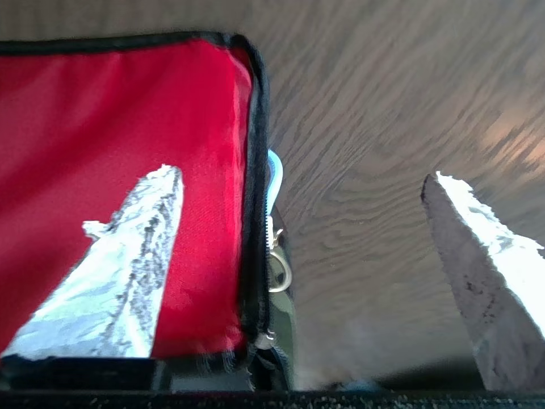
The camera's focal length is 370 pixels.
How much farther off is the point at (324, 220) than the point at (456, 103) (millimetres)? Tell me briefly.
The gap is 66 millimeters.
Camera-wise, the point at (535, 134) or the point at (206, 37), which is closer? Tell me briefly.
Looks like the point at (206, 37).
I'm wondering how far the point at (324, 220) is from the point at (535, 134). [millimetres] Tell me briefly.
Roughly 177 millimeters.
